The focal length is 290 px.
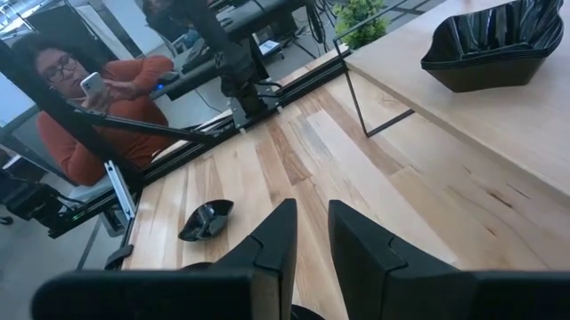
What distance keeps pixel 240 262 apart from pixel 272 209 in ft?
1.438

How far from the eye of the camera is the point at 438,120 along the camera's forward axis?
250 millimetres

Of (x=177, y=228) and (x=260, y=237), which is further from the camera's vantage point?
(x=177, y=228)

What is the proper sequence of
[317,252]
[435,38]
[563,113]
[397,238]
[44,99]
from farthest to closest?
[44,99], [317,252], [435,38], [563,113], [397,238]

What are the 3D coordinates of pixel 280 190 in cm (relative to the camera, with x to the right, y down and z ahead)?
(0.0, 4.7, 52.2)

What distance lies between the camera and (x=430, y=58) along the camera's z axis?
0.253 m

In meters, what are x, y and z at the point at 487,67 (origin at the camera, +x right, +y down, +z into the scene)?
(0.163, -0.077, 0.224)

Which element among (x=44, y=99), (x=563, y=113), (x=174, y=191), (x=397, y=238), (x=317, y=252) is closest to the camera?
(x=397, y=238)

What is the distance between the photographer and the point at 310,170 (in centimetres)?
52.3

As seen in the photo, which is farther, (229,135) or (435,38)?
(229,135)

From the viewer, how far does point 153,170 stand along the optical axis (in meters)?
0.771

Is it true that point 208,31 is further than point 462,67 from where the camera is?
Yes

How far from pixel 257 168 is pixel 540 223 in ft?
1.473

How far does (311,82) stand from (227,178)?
33.4cm

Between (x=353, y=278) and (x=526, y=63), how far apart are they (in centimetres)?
23.8

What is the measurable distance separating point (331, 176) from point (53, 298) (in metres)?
0.463

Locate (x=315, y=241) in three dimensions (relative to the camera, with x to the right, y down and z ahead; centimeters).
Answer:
(5.0, 10.8, 40.6)

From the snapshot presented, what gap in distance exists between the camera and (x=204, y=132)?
762 mm

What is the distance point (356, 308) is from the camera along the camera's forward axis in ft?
0.252

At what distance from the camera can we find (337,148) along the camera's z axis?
532 mm

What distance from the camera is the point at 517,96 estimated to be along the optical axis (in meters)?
0.226

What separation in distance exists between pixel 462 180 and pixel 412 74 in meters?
0.155

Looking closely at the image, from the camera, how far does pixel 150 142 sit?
803 millimetres
